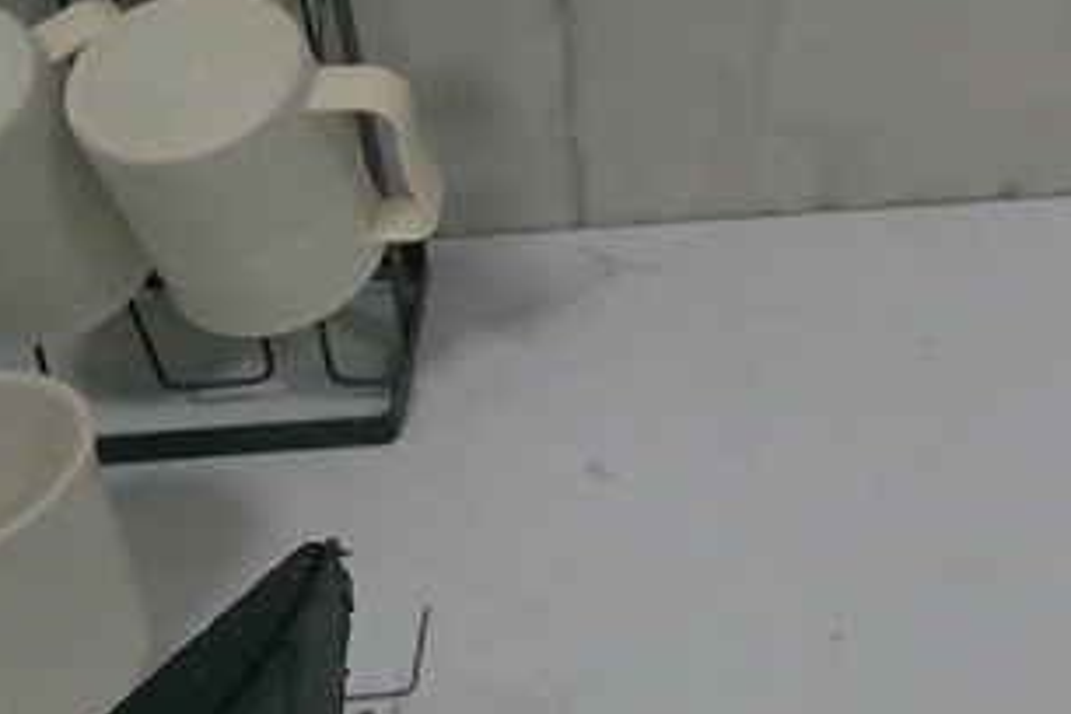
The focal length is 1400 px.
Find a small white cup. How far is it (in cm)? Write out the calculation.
Position in the image: (211, 124)
Edges: (131, 222), (382, 70)
Size in the image = sqrt((382 - 131)**2 + (222 - 70)**2) = 293 px
True size ~ 9.3 cm
Depth = focal length * true size / size in the image = 1400 * 9.3 / 293 = 44.4 cm
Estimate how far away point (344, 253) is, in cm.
48.7
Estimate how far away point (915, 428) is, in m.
0.532
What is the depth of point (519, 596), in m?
0.458
